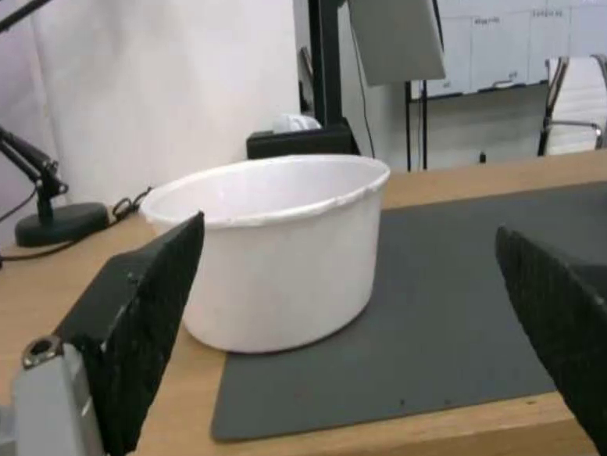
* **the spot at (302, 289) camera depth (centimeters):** 28.5
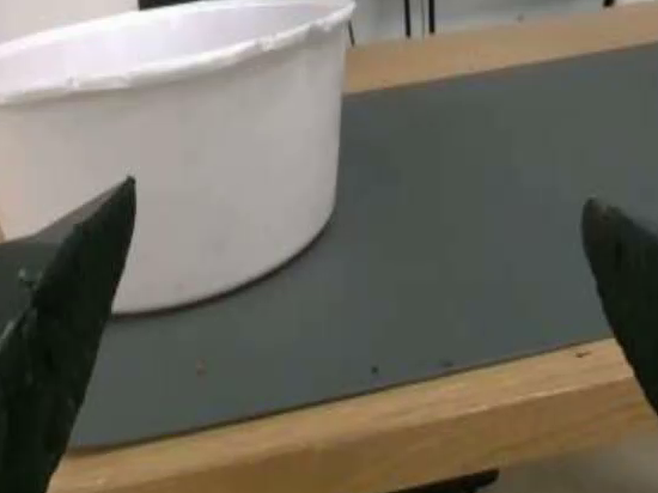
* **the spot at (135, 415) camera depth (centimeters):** 22.2
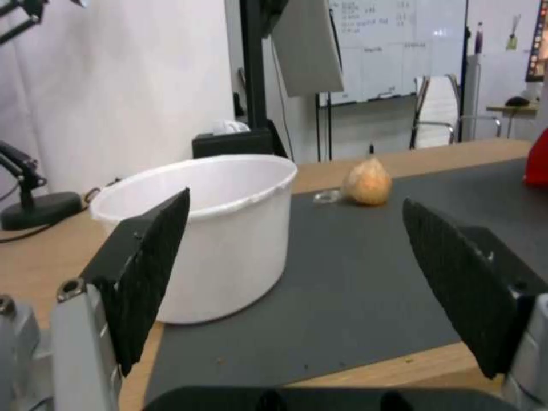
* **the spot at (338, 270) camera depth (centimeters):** 32.2
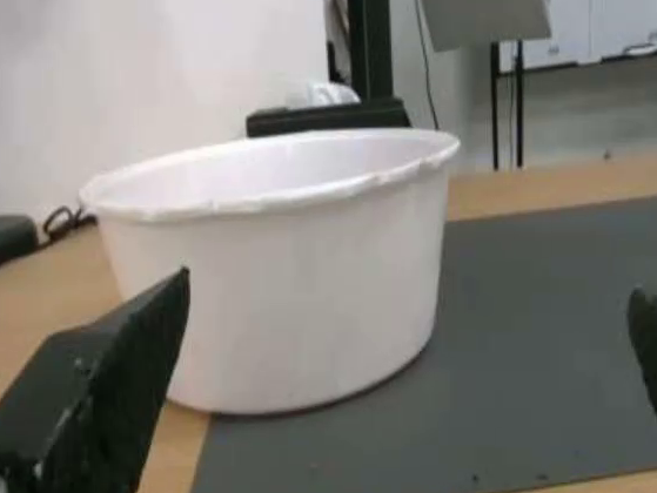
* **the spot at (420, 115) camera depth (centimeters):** 304.0
